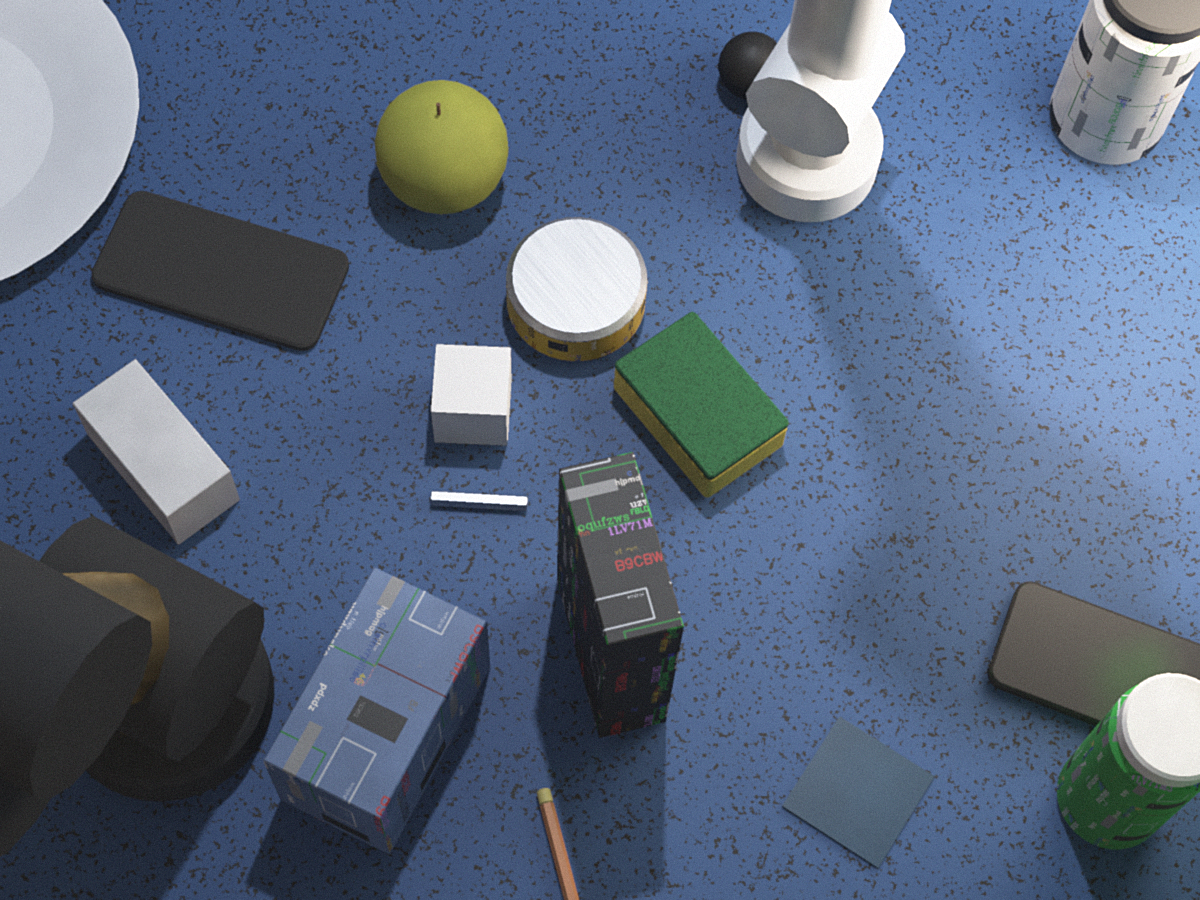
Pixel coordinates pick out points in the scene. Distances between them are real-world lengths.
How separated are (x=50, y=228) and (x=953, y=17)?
59.6cm

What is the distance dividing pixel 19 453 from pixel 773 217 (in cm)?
48.2

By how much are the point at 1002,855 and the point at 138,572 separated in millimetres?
493

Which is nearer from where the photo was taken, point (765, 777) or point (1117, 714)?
point (1117, 714)

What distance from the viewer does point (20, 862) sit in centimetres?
115.1

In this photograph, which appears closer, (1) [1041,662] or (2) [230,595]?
(2) [230,595]

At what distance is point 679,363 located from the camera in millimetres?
1246

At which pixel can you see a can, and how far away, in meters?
(576, 289), 1.263 meters

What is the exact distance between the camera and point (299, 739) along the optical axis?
1099 mm

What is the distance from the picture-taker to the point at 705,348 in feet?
4.103

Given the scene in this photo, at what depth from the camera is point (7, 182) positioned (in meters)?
1.318

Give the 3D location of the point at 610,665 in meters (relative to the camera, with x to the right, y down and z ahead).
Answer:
(0.005, 0.109, 1.068)

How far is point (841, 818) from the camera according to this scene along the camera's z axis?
117.0 centimetres

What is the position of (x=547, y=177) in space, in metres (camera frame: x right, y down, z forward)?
(-0.033, -0.172, 1.334)

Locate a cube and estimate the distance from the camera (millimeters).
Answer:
(471, 394), 1224 millimeters

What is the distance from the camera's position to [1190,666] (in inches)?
47.43

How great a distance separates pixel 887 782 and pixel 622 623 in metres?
0.227

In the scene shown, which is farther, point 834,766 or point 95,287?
point 95,287

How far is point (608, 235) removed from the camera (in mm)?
1278
